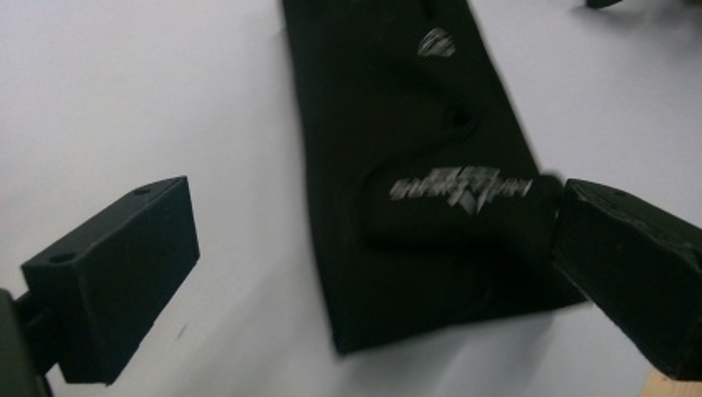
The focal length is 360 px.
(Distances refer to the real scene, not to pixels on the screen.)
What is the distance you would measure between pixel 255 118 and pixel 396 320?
116mm

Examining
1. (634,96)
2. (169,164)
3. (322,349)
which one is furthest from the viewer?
(634,96)

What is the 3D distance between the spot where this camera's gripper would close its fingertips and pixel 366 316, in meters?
0.029

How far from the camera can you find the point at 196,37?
0.628ft

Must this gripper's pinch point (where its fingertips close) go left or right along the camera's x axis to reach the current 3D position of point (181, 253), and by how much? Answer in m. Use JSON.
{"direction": "left", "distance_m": 0.046}

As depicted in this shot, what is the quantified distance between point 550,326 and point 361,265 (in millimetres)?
87

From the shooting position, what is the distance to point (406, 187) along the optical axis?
0.367ft

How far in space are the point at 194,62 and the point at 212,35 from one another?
2.0 centimetres

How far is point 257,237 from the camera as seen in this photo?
14.9 centimetres

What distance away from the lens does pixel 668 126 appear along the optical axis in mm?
190

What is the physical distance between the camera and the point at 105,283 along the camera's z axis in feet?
0.188

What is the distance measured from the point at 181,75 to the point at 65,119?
5.6 centimetres

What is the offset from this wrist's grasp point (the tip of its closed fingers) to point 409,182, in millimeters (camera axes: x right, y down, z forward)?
(9, -12, -2)

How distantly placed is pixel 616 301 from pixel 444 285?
1.69 inches

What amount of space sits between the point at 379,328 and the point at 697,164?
191mm

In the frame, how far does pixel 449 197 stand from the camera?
0.352ft

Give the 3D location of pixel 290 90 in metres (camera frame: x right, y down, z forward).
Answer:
(-0.031, -0.055, 0.181)

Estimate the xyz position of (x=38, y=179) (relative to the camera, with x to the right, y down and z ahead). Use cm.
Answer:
(-13.4, -0.8, 15.3)

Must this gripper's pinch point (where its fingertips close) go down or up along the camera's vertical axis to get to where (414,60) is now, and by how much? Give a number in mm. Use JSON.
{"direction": "up", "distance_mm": 62}

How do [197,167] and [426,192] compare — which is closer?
[426,192]

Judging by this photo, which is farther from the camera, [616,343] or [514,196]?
[616,343]

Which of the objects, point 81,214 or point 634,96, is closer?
point 81,214

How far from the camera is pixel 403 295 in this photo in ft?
0.359

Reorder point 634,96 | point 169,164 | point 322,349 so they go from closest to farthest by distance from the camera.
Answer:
point 322,349 < point 169,164 < point 634,96

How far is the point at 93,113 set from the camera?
0.550 feet

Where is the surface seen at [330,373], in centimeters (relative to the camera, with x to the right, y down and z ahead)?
(-0.8, 6.3, 13.0)

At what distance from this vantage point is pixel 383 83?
140 mm
